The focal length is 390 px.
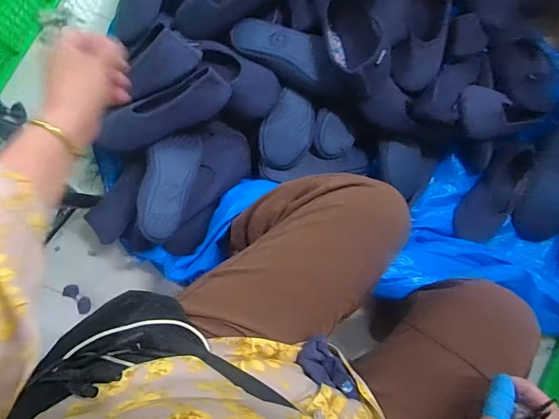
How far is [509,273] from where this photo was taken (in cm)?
88.3

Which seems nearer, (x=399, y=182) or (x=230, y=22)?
(x=230, y=22)

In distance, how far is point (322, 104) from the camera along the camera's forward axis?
30.30 inches

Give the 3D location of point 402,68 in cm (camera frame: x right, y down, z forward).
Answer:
(23.6, -27.3, 77.5)

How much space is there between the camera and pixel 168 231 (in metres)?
0.683

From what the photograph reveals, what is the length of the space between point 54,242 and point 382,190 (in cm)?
71.9

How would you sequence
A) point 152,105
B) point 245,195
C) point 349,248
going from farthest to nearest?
point 245,195 > point 152,105 > point 349,248

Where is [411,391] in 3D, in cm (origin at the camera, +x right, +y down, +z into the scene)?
(13.9, 19.2, 42.4)

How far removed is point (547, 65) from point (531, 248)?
398mm

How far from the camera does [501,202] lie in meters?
0.914

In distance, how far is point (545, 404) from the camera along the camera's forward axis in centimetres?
34.9

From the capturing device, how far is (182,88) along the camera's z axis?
67.1 cm

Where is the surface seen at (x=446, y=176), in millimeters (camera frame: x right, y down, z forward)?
(373, -73, 906)

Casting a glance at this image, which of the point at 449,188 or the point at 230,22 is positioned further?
the point at 449,188

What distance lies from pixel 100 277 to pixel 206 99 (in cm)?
48.6

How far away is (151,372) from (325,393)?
16.2 cm

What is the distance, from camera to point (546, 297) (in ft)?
2.817

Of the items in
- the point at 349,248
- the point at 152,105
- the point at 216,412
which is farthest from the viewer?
the point at 152,105

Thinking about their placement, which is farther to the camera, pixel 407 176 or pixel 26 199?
pixel 407 176

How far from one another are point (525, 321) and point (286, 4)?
25.09 inches

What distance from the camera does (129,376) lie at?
13.09 inches

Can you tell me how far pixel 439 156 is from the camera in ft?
2.881

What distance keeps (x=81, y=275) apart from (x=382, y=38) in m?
0.783
